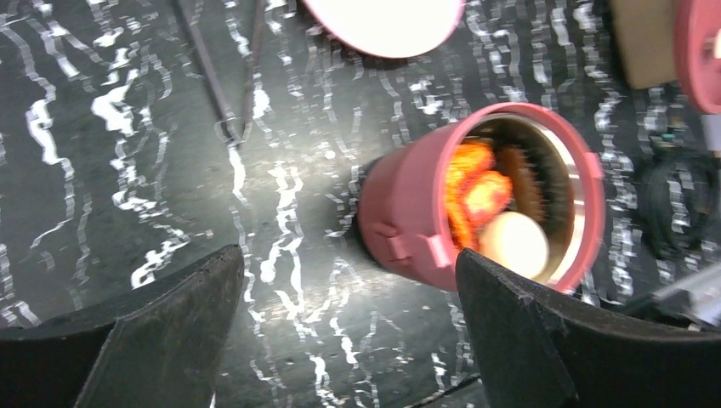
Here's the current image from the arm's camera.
[request] My fingers vs the pink plate near [391, 29]: how far apart, left to right?
[reply] Right by 0.043 m
[request] I need to know whether the egg near [512, 240] is less than 0.3 m from the hand's fingertips.
[reply] Yep
[request] How far in front of the end effector tip, along its axis, is the maroon disc lid near [697, 30]?
[reply] 0.168 m
